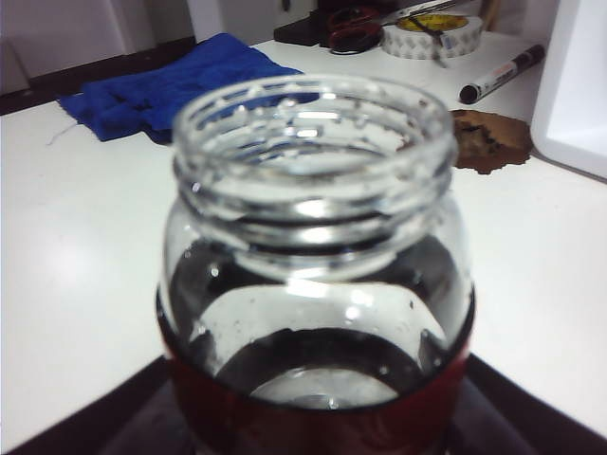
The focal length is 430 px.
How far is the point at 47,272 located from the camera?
0.830 ft

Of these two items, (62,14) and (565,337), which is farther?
(62,14)

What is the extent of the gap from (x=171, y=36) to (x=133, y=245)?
4168mm

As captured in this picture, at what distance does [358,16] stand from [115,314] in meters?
0.481

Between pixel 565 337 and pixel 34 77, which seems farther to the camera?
pixel 34 77

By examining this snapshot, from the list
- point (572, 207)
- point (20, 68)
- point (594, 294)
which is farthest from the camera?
point (20, 68)

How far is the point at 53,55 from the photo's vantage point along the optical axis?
3.444 m

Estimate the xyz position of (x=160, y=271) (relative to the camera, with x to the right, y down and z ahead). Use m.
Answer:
(-0.084, 0.025, 0.244)

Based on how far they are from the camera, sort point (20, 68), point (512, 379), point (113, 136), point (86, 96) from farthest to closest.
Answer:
point (20, 68), point (86, 96), point (113, 136), point (512, 379)

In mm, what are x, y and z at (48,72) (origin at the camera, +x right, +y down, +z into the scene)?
(-2080, -1233, 3461)

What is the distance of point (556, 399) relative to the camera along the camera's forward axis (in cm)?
16.8

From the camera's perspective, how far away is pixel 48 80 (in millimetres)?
3300

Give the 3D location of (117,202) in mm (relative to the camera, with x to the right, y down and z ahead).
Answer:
(-136, -17, 307)

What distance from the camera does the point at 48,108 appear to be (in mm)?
474

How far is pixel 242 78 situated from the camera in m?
0.430

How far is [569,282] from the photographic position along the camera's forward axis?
8.41 inches

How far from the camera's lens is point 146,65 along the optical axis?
3.409 m

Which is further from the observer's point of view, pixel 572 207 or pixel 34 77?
pixel 34 77

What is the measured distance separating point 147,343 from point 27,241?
0.452ft

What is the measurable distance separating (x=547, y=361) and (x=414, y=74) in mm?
362

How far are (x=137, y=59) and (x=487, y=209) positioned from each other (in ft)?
12.766

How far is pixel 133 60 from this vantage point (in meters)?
3.564

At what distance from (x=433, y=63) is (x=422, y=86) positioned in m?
0.077
